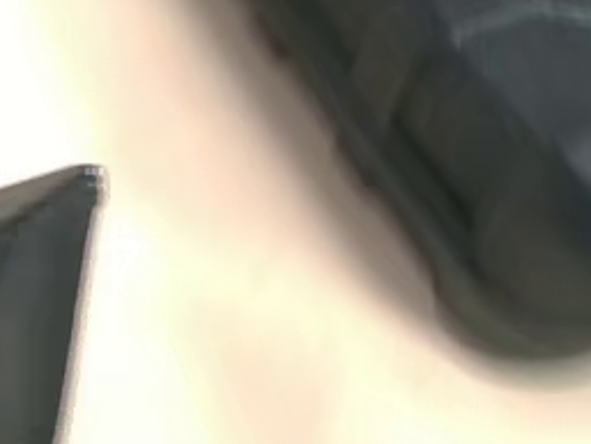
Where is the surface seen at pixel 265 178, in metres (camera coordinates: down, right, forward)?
(-0.011, -0.007, 0.219)

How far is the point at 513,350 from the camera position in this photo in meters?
0.203

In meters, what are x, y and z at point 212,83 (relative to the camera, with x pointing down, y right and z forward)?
(-0.035, -0.021, 0.231)

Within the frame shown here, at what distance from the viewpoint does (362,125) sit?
8.13 inches

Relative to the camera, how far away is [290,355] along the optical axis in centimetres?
20.0

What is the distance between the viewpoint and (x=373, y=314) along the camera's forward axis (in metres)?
0.208

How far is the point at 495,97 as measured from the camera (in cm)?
18.0

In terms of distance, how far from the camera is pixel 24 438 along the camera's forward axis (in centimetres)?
7.6

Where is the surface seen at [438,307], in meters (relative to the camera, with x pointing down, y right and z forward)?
(0.020, 0.033, 0.211)

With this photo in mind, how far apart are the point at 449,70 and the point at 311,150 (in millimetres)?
51

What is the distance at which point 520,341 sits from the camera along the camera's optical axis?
0.199 metres

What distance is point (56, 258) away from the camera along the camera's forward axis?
87 millimetres

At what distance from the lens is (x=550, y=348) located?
0.199 metres
